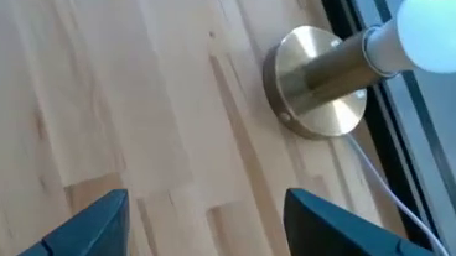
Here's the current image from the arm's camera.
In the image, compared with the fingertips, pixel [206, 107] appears higher.
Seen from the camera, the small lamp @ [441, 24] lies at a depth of 231 millimeters.
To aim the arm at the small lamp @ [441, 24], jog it 143 millimeters to the right and 35 millimeters up.
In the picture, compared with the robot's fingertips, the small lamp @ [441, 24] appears higher.
